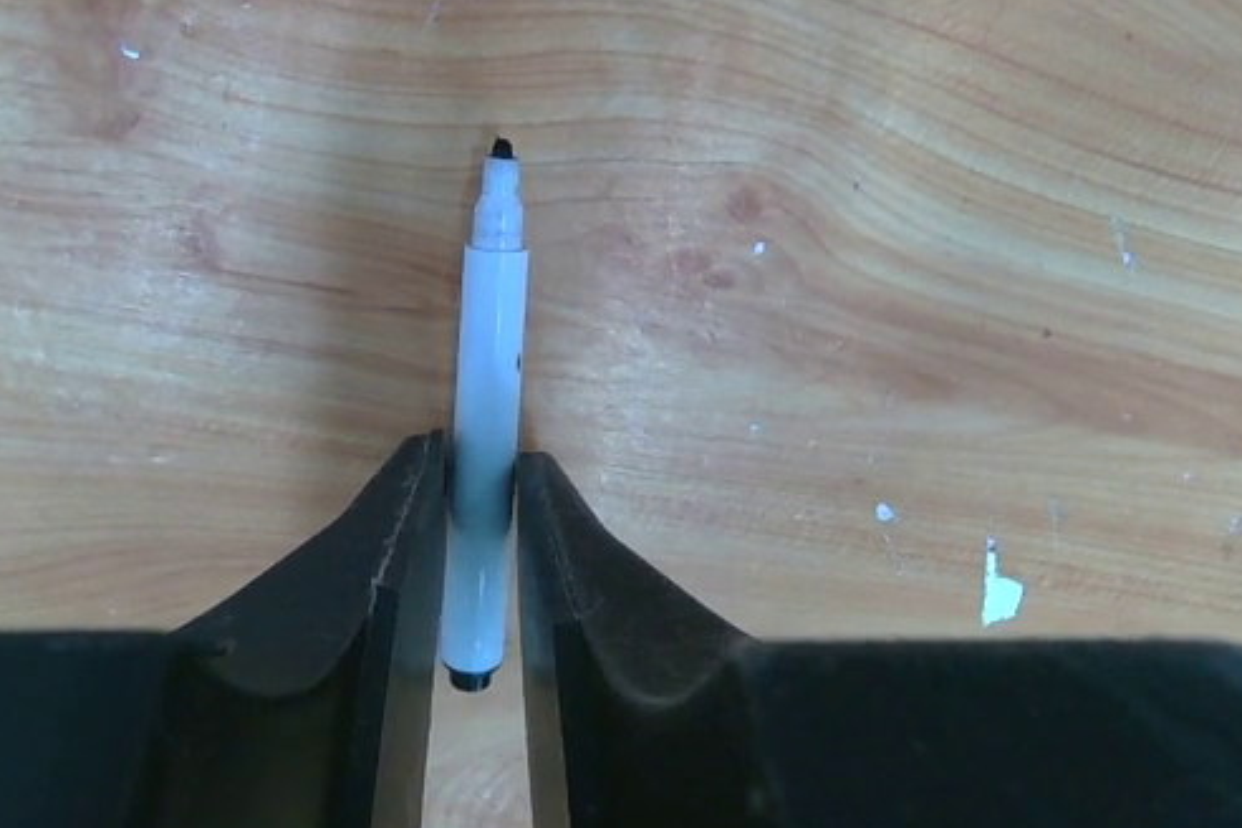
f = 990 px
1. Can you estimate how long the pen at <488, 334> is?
I'd put the pen at <488, 334> at 87 millimeters.
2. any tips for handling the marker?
Grip it by the barrel and keep the exposed tip from touching anything you don't want marked.
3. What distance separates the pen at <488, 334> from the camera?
Around 140 millimeters.
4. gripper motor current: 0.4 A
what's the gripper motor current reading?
0.4 A
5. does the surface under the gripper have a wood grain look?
Yes, it has a visible wood grain pattern.
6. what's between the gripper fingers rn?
A white marker with a black tip
